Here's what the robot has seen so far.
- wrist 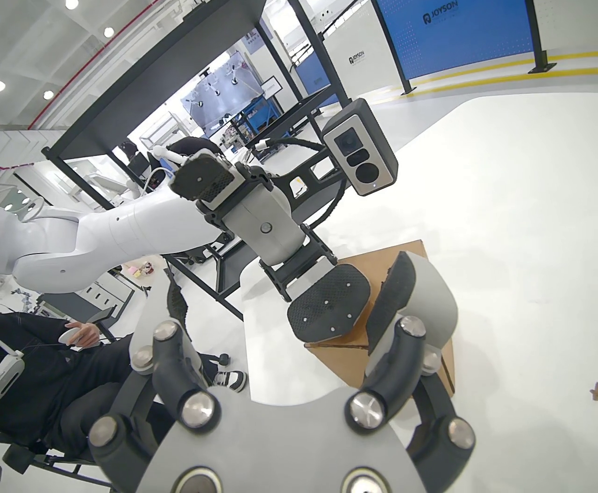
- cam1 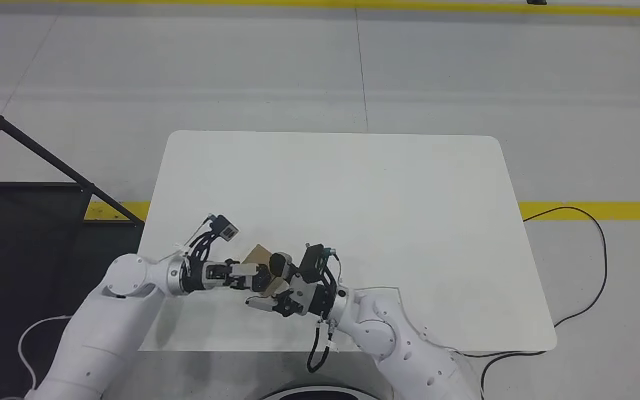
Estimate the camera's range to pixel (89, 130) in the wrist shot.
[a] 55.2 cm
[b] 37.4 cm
a
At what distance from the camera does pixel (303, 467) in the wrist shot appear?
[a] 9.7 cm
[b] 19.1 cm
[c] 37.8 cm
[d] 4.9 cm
d
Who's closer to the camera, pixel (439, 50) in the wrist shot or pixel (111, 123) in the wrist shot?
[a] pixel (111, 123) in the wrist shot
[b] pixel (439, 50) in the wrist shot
a
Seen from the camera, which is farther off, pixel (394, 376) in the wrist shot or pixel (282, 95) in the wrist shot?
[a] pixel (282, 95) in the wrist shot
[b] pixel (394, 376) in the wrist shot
a
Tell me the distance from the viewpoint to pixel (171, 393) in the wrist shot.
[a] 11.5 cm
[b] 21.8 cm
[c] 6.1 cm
c
